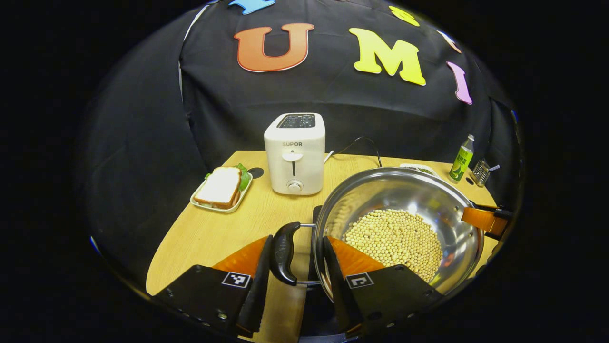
How do the spot at pixel x=396, y=254 and the spot at pixel x=351, y=75 compare, which is closer to the camera?
Answer:
spot at pixel x=396, y=254
The spot at pixel x=359, y=258 and the spot at pixel x=221, y=103: distance in inches? Just the number.
Answer:
25.4
How far off is the spot at pixel x=282, y=141 from whoever took this picture in inches? Just the number.
Answer:
10.4
Please give distance of the spot at pixel x=226, y=147 from the spot at pixel x=351, y=75. I need it in inches. Just the number.
Answer:
23.6
For the log: distance between the spot at pixel x=396, y=254 and the spot at pixel x=282, y=141 in inches? Just the number.
Answer:
10.7
